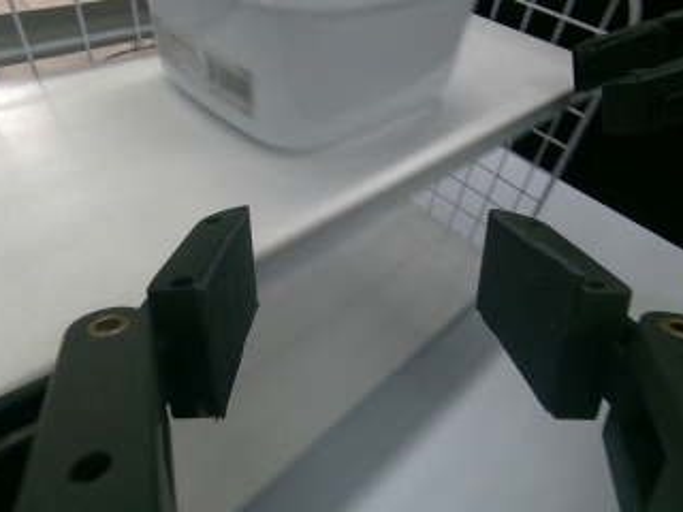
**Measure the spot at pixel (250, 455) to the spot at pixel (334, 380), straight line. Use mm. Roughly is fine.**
About 74 millimeters

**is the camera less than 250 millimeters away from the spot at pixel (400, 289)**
No

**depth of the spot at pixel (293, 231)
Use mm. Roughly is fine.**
About 152 millimeters

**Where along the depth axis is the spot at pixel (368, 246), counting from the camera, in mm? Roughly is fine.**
About 424 millimeters

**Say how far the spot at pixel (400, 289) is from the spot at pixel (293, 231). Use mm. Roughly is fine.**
About 250 millimeters

